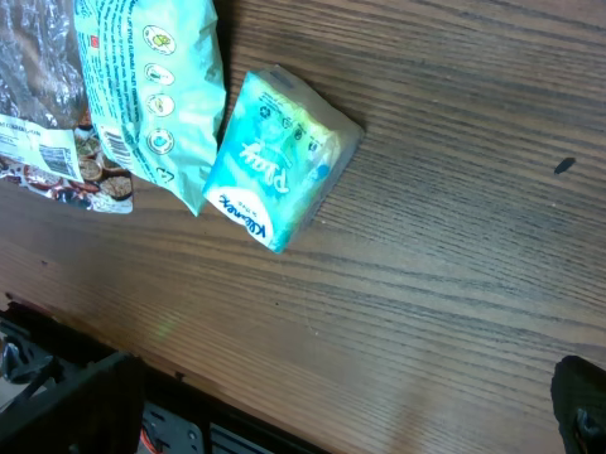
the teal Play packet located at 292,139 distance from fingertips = 10.8 centimeters.
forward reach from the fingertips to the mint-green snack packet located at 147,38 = 10.8 centimeters.
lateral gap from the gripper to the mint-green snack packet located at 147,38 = Left 8.6 centimeters.
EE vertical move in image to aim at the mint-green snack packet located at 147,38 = Up.
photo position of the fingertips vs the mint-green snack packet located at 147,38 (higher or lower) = Lower.
